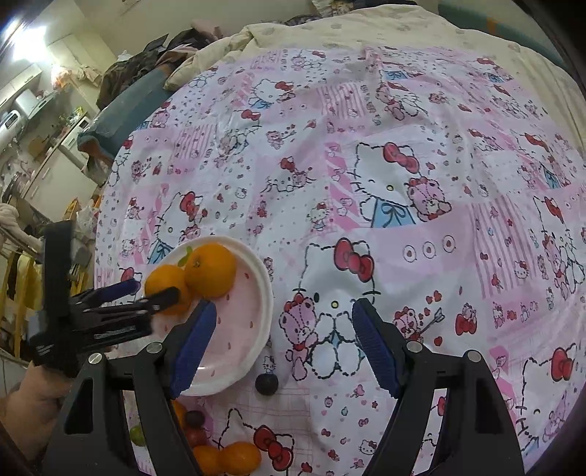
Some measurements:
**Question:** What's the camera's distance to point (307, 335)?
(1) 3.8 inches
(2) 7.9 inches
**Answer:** (2) 7.9 inches

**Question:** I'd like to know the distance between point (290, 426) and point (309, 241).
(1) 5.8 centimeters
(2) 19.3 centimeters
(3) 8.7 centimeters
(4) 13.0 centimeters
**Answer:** (2) 19.3 centimeters

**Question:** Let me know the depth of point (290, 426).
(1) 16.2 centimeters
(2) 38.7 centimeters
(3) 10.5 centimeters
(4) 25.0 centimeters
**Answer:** (1) 16.2 centimeters

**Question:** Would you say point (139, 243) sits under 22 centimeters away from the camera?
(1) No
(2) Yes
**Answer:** (1) No

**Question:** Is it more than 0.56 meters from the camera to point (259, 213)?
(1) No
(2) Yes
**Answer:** (1) No

